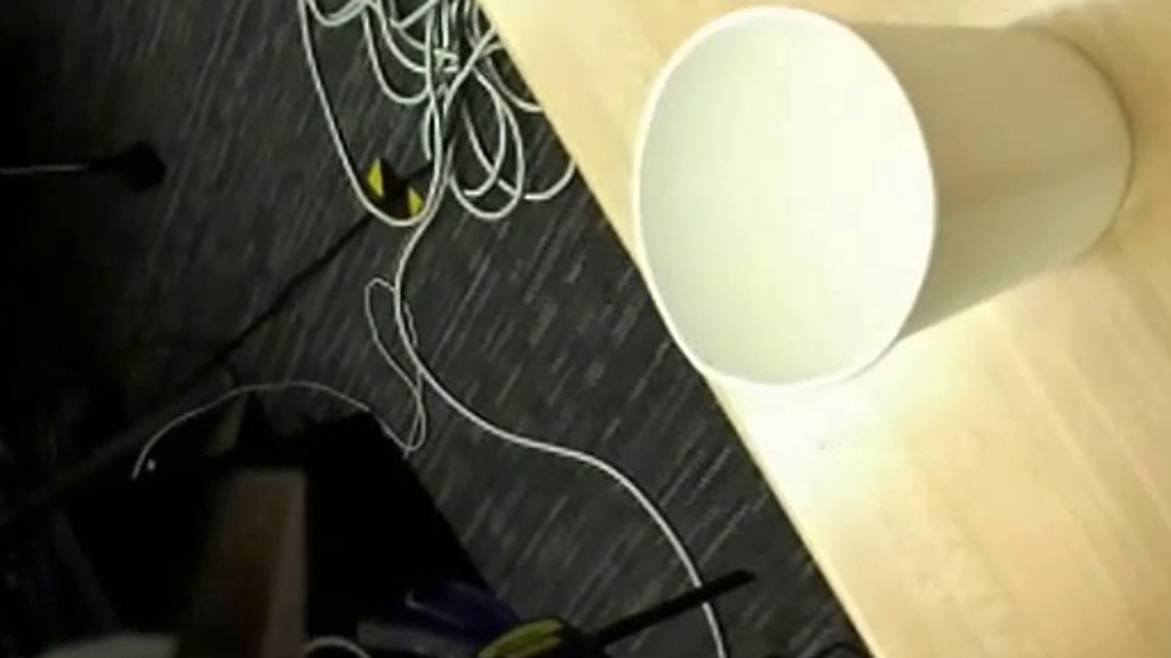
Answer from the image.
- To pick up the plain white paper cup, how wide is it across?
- 7.3 cm
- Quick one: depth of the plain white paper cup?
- 34.1 cm
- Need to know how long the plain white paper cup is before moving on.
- 10.4 cm
